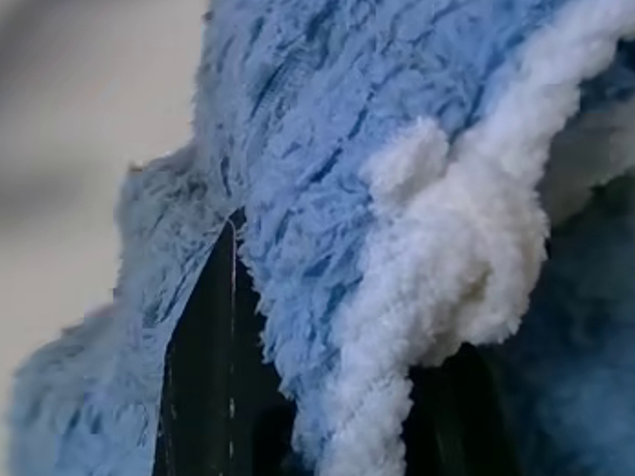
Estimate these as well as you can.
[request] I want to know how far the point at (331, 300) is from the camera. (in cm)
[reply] 7.8 centimetres
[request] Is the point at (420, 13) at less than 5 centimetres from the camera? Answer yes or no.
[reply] no
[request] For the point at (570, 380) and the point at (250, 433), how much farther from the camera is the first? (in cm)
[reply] 2.6 centimetres
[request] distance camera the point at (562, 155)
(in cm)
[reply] 10.2 centimetres
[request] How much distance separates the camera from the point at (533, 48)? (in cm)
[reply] 8.8 centimetres
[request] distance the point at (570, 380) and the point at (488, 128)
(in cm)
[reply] 3.8 centimetres
